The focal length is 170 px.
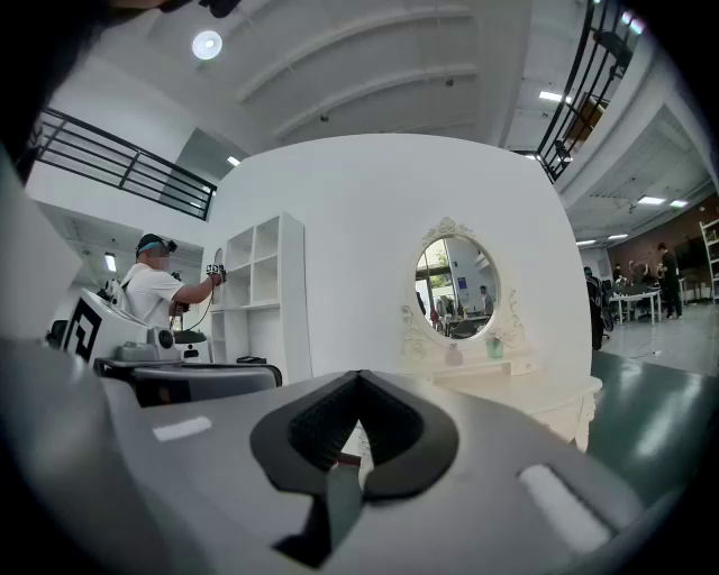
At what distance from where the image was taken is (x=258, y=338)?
1289 mm

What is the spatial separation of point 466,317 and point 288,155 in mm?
2278

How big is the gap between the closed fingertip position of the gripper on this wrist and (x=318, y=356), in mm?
1107

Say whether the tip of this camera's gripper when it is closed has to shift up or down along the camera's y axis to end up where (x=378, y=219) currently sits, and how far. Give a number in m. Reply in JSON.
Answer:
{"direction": "up", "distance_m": 0.487}

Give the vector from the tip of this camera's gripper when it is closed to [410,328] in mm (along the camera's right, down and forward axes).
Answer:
(274, 165, 753)

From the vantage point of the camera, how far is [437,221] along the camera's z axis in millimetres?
893

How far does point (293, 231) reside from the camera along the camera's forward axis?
1.157 metres

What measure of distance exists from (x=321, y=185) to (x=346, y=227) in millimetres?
507

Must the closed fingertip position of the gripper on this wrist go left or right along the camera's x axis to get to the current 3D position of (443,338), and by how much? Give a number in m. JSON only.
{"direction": "right", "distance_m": 0.430}

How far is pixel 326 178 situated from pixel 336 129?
2093 millimetres

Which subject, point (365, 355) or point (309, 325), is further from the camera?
point (309, 325)

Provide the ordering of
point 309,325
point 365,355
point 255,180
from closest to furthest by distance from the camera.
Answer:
1. point 365,355
2. point 309,325
3. point 255,180

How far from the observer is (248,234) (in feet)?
3.983

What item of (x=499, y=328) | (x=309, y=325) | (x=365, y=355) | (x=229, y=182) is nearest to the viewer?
(x=499, y=328)

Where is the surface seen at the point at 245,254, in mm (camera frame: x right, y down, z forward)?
(-1074, -310, 1403)

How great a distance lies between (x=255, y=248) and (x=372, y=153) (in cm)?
115.9

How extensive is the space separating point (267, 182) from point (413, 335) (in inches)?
82.17

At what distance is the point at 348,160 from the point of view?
120.6 cm

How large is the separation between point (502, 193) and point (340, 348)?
4.576 ft

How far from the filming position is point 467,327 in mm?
782

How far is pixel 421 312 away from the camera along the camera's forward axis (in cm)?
84.7

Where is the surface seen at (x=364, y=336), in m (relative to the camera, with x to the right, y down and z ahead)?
(0.028, 0.296, 0.997)

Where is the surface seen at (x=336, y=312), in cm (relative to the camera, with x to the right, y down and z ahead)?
(-15.2, 16.6, 108.4)

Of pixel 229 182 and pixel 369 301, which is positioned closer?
pixel 369 301

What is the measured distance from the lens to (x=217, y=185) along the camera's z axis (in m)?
2.335

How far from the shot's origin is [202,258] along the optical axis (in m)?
2.014

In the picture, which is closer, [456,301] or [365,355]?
[456,301]
